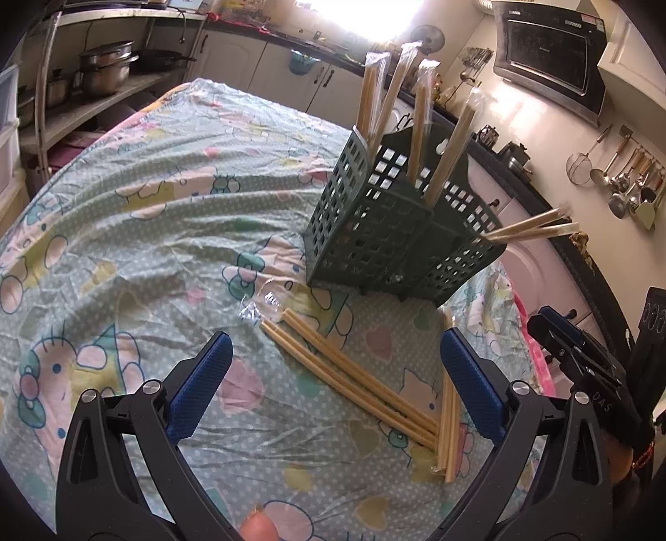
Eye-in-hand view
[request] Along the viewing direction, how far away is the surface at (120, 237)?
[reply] 15.5 centimeters
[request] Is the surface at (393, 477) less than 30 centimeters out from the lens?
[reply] yes
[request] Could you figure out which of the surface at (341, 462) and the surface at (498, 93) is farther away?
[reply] the surface at (498, 93)
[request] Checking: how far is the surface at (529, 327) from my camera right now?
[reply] 14.9 centimeters
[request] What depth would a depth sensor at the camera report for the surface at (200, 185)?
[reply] 23.1 centimeters
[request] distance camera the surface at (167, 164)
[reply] 22.6 centimeters
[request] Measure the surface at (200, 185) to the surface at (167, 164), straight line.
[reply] 5.6 centimeters
